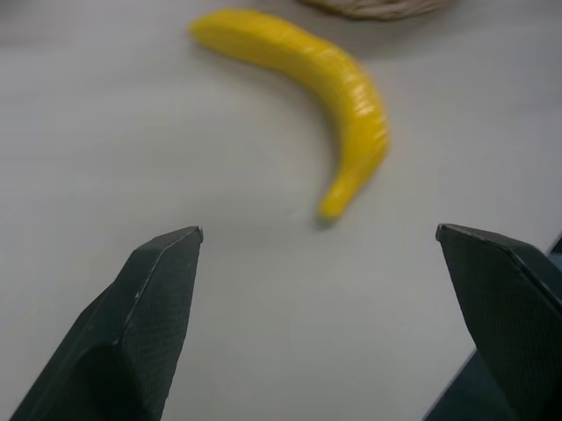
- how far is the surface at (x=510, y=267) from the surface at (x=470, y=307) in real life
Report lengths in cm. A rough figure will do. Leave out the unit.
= 2
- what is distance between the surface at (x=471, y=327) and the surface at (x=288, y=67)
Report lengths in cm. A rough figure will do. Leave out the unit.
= 18
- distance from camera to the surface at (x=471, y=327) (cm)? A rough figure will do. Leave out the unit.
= 8
